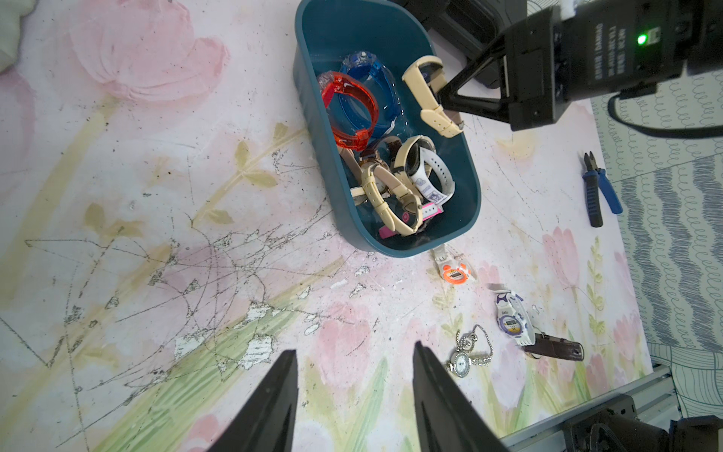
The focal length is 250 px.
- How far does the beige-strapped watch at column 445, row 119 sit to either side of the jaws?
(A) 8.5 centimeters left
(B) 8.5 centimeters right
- (B)
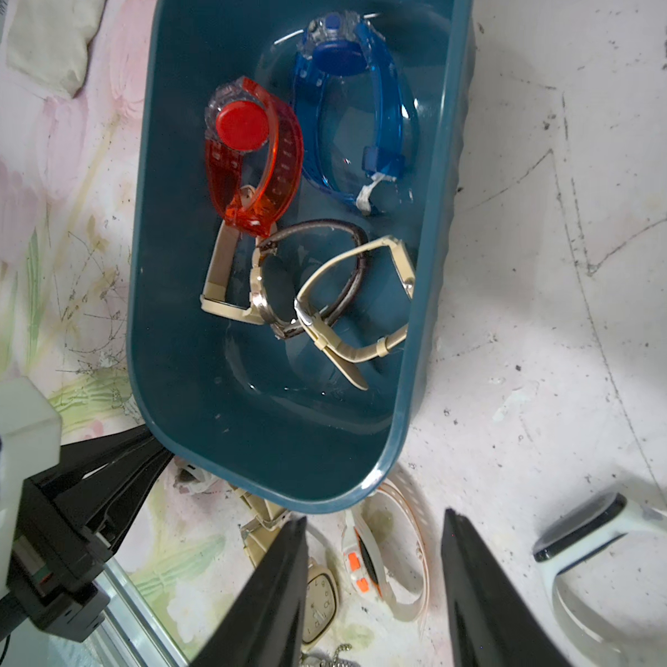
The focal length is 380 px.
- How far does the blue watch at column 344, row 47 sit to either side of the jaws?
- 1.4 centimeters left
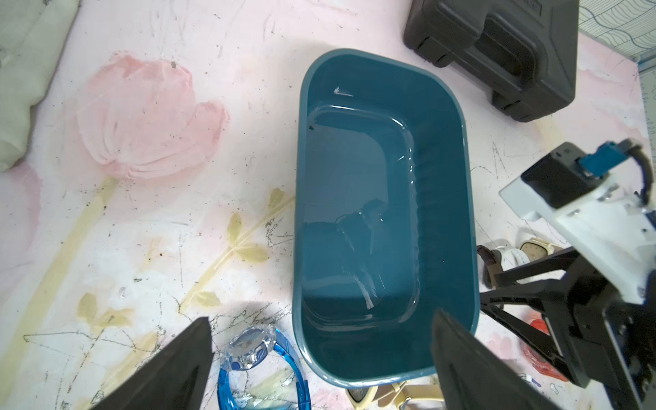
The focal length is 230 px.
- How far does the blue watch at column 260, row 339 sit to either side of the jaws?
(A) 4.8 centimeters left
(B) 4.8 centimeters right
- (A)
